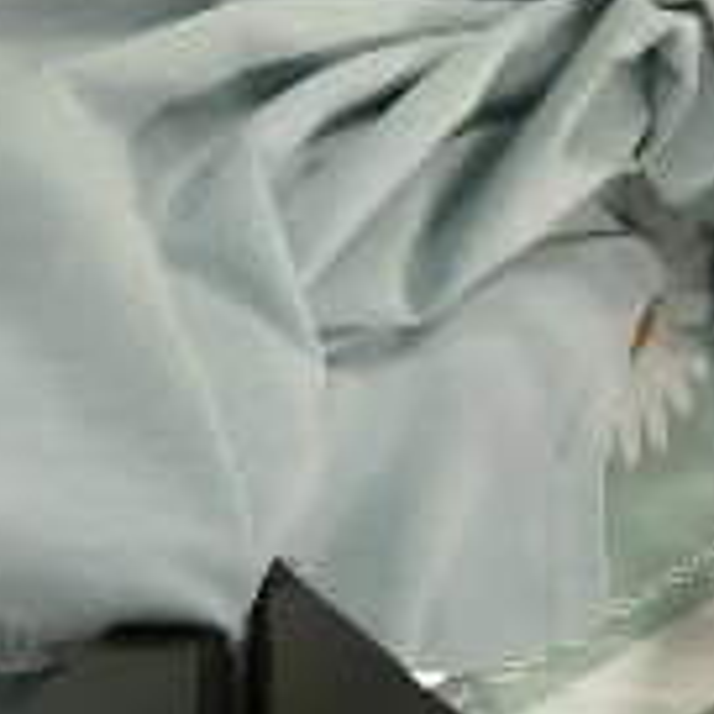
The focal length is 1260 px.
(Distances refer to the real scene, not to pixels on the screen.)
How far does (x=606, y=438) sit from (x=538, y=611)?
0.220 ft

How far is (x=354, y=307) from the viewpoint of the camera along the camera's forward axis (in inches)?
13.69

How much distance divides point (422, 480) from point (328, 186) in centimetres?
10.6

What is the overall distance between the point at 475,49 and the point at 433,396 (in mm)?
104

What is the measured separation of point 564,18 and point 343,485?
0.485ft

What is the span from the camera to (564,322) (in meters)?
0.429

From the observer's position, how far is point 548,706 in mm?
439

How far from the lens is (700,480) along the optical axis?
499 millimetres

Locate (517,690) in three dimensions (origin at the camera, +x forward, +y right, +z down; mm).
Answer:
(427, 54, 113)

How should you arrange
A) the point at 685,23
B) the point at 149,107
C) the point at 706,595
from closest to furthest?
the point at 149,107, the point at 685,23, the point at 706,595

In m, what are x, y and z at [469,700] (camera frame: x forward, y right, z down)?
(0.411, 0.037, 0.112)

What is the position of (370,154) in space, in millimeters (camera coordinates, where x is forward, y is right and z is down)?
(324, 3, -51)

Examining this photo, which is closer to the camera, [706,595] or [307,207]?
[307,207]

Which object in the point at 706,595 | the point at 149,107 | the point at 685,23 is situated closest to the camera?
the point at 149,107

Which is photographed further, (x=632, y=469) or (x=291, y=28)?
(x=632, y=469)

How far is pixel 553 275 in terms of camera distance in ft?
1.403

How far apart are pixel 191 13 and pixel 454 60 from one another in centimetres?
7.0

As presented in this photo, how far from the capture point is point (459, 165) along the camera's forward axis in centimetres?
36.3

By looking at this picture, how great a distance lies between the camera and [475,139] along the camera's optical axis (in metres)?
0.365

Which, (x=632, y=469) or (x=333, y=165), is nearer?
(x=333, y=165)

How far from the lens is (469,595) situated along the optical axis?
0.403m

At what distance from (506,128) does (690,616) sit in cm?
22.8

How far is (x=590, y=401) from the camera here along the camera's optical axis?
1.443ft
